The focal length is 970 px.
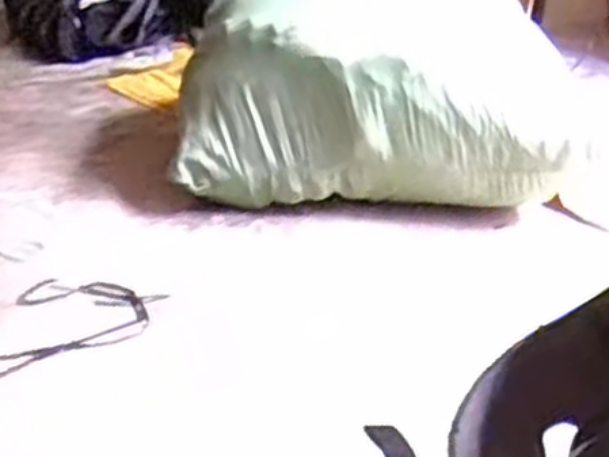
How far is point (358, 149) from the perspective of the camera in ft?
5.637

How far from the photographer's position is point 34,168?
194.2cm

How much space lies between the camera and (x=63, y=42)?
2489 millimetres

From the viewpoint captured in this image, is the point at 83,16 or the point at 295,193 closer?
the point at 295,193

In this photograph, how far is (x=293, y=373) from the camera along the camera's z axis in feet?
4.462

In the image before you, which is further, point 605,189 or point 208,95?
point 605,189

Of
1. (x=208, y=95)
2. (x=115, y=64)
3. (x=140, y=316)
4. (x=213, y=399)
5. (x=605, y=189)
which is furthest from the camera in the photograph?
(x=115, y=64)

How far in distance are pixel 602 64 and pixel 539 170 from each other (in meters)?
1.195

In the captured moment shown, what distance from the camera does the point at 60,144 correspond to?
6.743ft

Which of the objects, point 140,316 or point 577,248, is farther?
point 577,248

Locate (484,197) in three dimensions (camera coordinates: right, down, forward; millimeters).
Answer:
(329, -57, 1761)

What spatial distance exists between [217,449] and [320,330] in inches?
10.86

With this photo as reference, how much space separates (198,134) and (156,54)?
0.848m

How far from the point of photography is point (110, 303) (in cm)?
153.0

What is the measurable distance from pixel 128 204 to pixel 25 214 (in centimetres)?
17.9

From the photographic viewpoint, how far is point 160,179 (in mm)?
1863

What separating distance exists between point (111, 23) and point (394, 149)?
1129 mm

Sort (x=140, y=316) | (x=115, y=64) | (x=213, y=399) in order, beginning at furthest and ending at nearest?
(x=115, y=64) > (x=140, y=316) > (x=213, y=399)

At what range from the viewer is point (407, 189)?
1.741 m

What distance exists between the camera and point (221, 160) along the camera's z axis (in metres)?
1.751

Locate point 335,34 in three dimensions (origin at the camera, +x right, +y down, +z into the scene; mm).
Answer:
(53, -333, 1665)

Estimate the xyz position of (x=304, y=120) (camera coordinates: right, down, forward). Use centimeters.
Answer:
(0.0, -18.9, 170.0)

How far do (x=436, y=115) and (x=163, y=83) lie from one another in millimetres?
925
